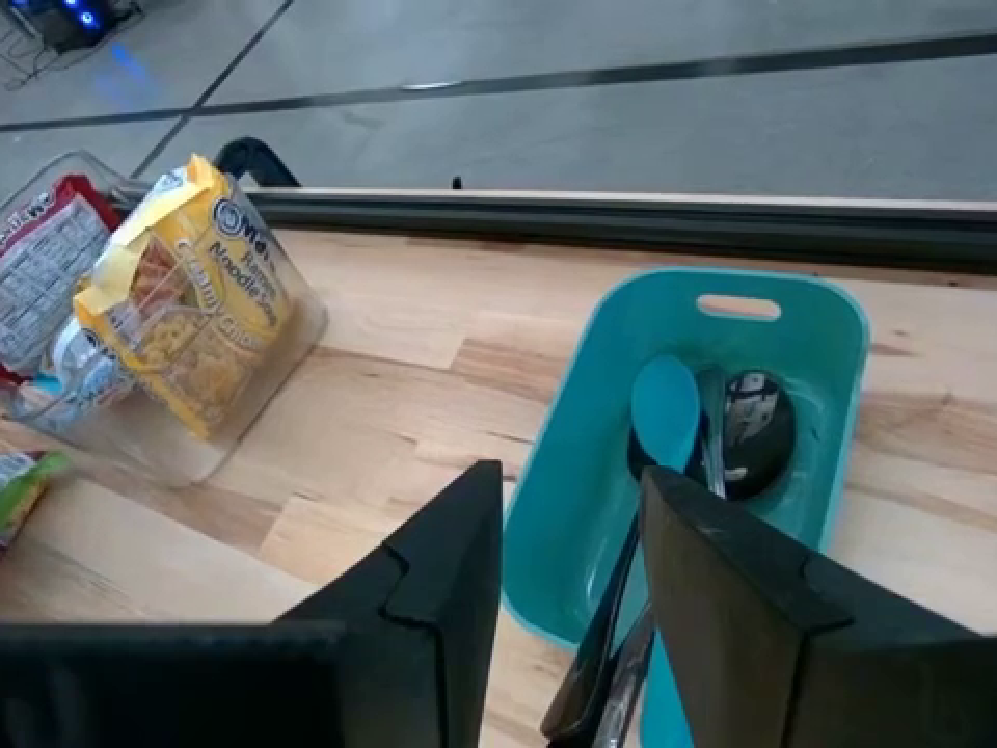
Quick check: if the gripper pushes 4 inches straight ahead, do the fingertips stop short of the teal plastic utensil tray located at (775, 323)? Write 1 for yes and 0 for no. 1
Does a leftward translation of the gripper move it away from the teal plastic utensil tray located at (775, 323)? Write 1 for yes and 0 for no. 1
